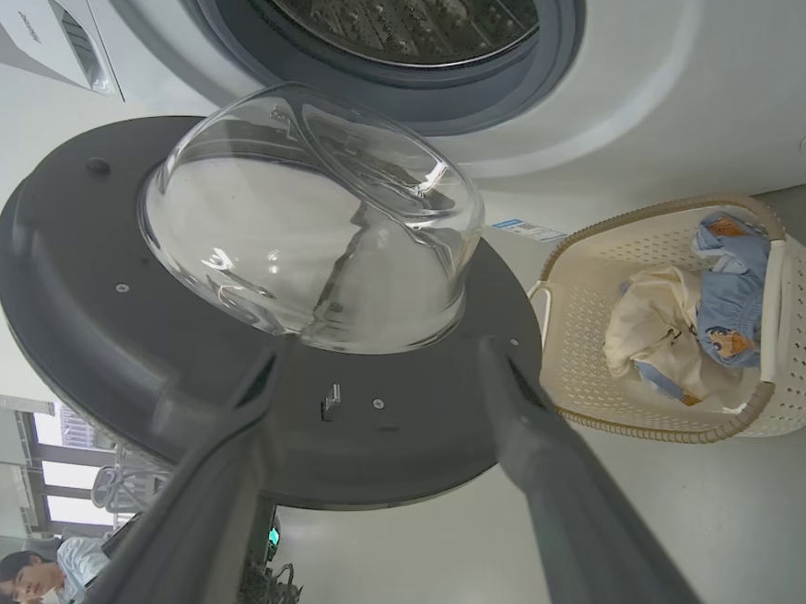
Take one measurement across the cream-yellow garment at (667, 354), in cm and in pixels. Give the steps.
Real size ≈ 13.8 cm
Edges: (633, 276), (690, 404)
Size in pixels = sqrt((690 - 633)^2 + (404 - 276)^2) = 140 px
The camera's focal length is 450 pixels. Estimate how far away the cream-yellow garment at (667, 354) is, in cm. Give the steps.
Distance from the camera = focal length * real size / size in pixels = 450 * 13.8 / 140 = 44.4 cm
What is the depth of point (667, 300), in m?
0.449
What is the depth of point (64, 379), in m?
0.213
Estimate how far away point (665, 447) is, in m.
0.506
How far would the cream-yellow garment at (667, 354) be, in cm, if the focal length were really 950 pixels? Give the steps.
Distance from the camera = focal length * real size / size in pixels = 950 * 13.8 / 140 = 93.6 cm
